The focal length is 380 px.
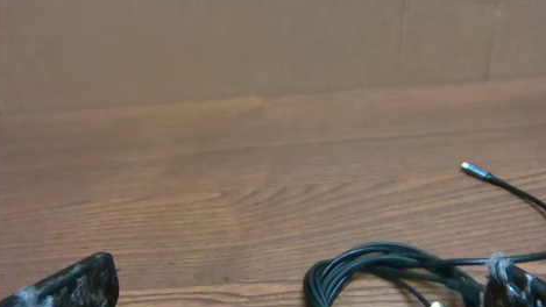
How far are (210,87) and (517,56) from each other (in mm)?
494

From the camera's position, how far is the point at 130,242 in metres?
0.361

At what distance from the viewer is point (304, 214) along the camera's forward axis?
364mm

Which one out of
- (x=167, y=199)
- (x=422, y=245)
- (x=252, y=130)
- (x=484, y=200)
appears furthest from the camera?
(x=252, y=130)

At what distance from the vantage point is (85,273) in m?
0.086

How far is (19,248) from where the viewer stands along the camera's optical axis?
1.224 feet

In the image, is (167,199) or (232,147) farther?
(232,147)

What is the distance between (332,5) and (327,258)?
1.248ft

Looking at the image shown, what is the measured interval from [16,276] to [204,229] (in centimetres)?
15.9

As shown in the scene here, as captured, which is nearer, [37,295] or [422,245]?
[37,295]

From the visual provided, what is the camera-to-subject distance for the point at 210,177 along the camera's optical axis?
435 mm

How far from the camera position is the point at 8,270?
0.349 m

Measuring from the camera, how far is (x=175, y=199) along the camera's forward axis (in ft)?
1.341

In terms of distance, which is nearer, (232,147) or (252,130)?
(232,147)

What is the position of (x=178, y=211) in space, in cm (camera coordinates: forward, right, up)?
(39.1, -9.4, -5.8)

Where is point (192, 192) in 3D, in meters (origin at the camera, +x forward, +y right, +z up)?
(0.415, -0.085, -0.041)

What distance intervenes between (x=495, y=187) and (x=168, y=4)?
19.13 inches

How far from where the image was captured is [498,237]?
0.306m

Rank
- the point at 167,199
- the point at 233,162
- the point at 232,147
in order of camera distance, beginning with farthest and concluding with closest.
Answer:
the point at 232,147, the point at 233,162, the point at 167,199

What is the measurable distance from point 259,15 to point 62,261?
39.4 centimetres

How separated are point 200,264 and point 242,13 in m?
0.373

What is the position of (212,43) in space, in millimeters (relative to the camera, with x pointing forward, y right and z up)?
(575, -90, 166)

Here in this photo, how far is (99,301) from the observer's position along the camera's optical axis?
91 mm
